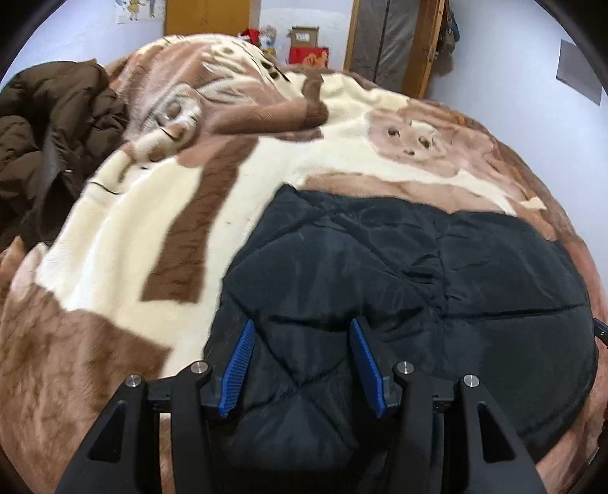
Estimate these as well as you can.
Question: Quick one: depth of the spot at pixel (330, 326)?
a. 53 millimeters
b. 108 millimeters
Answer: b.

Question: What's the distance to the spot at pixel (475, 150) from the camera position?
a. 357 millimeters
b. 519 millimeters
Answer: b.

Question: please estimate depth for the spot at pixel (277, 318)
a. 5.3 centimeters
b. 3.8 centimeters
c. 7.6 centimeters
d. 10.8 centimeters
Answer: d.

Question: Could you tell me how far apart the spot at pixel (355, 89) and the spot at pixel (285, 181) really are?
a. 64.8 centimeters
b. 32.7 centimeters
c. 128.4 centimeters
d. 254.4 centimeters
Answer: a.

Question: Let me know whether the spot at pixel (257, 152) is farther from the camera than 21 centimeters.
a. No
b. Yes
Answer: b.

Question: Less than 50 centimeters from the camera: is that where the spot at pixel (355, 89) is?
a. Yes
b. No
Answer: b.

